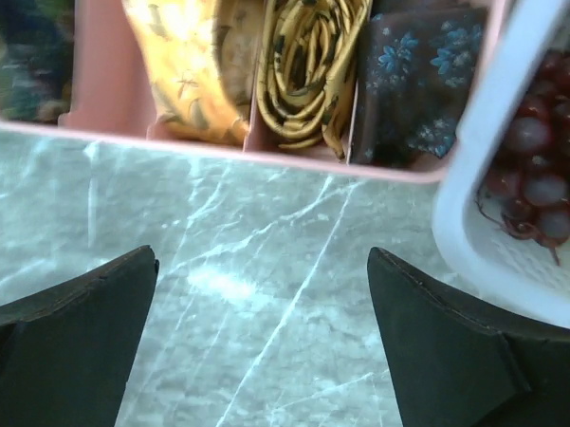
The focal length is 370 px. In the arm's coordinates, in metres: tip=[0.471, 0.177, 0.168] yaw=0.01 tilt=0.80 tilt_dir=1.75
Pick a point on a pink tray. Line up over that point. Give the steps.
Pink tray: pixel (113, 108)
Where the gripper would land: (300, 217)
Offset right in the image ≈ -0.130 m
Offset up in the image ≈ 0.080 m
Image right, in the arm's axes = (cos(yaw), sin(yaw)) = (cos(0.01), sin(0.01)) = (1.000, 0.010)
Image up, in the arm's axes = (-sin(yaw), cos(yaw)) = (-0.010, 1.000)
Move = offset right · image right + offset up · image up = -0.130 · (1.000, 0.010) + 0.080 · (-0.010, 1.000) = (-0.131, 0.079) m
New position = tip + move = (0.471, 0.177) + (-0.131, 0.079) = (0.340, 0.256) m
Distance to move = √((-0.131)² + 0.079²) = 0.153 m
Lined up before moving (within 0.02 m)? 0.153 ≥ 0.02, so no
